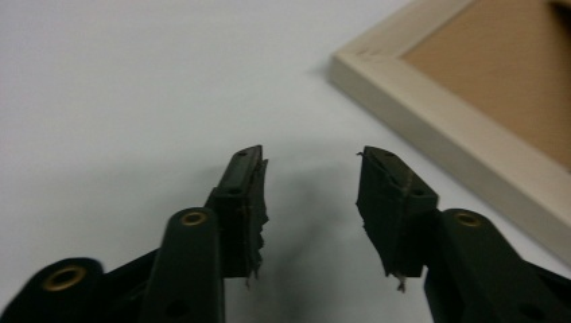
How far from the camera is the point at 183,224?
0.069m

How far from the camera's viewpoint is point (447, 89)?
144 millimetres

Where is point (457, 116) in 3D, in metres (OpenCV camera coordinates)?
(0.077, -0.021, 0.131)

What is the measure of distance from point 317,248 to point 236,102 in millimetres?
83

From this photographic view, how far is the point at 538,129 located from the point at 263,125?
0.427 feet

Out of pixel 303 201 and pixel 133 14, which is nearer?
pixel 303 201

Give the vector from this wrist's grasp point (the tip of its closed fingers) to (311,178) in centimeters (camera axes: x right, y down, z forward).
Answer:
(0.2, 0.5, 2.0)

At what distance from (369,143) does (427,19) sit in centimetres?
8.2

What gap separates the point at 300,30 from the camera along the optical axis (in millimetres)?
182

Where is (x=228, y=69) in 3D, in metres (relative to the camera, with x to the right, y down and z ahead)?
(-0.032, -0.052, 0.163)

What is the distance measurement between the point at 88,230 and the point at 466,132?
163mm

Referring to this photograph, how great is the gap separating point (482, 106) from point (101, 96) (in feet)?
0.630

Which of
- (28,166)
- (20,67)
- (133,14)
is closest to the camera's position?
(28,166)

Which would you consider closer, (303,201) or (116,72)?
(303,201)

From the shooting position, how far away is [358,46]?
0.147 m

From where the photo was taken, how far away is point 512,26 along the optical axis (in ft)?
0.553

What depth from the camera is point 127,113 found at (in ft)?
0.479

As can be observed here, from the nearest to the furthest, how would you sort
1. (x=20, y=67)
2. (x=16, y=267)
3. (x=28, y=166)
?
(x=16, y=267) → (x=28, y=166) → (x=20, y=67)

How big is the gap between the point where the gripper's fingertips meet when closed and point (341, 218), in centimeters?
2.8

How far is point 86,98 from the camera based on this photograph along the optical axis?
150 mm

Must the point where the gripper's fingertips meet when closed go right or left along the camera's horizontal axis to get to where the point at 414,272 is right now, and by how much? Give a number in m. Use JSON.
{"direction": "right", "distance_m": 0.025}

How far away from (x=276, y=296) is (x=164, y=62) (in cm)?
13.7

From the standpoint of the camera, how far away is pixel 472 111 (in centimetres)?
13.5

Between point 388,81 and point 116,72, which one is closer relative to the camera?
point 388,81

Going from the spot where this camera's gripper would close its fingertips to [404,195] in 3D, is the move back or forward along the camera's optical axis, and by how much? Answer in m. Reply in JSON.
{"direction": "back", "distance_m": 0.037}

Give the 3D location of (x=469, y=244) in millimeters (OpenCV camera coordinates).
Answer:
(39, 17, 62)

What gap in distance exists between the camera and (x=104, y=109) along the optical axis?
0.481ft
